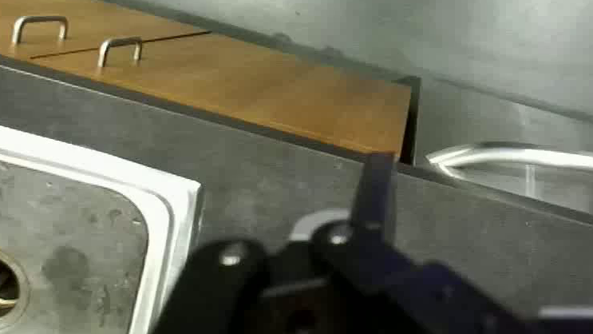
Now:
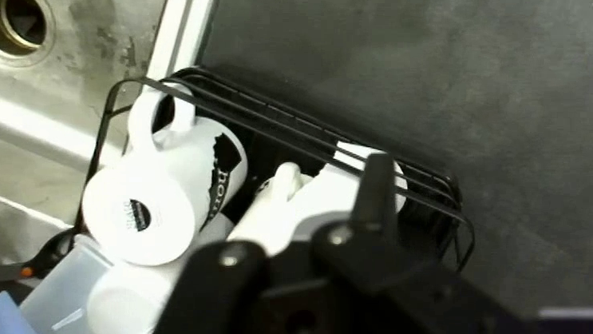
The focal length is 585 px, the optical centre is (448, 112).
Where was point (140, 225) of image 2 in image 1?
out of view
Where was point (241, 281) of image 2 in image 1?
on the gripper
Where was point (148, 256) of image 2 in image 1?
out of view
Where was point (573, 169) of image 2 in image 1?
out of view
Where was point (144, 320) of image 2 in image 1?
out of view
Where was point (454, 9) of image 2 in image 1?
[406, 244]
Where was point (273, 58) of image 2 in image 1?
hidden
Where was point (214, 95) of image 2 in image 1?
out of view
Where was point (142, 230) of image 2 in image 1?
out of view
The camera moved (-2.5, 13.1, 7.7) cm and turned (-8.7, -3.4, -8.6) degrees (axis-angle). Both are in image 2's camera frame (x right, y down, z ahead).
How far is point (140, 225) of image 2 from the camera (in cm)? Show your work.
In image 1: out of view, so can't triangulate
Estimated depth ≈ 43.8 cm
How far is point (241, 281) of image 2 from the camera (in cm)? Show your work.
In image 1: it moves with the camera, so can't triangulate
Estimated depth ≈ 9.8 cm
